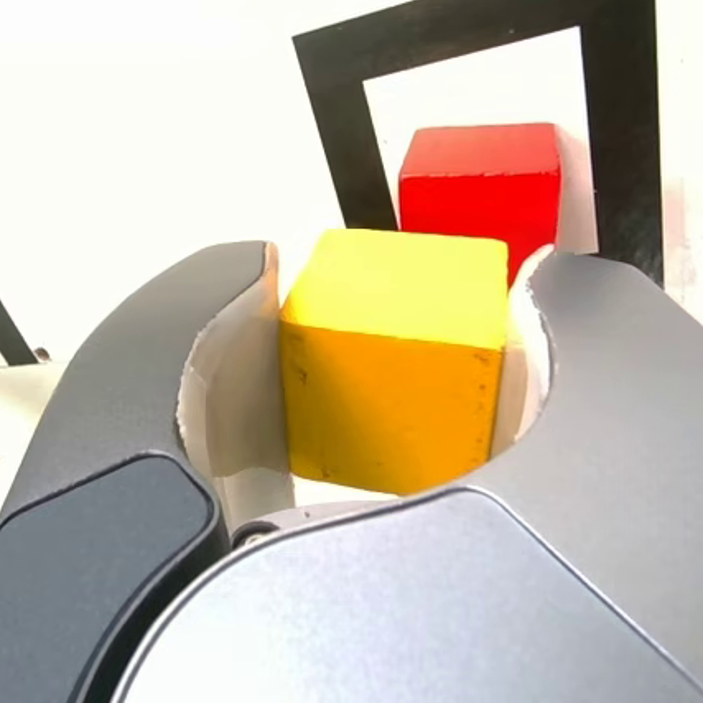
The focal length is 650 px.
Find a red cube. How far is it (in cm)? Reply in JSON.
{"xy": [470, 180], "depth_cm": 16.3}
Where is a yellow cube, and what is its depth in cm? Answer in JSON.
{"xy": [389, 407], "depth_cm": 10.6}
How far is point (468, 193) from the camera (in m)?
0.165
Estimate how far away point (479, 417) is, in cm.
10.2
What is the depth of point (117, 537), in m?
0.066
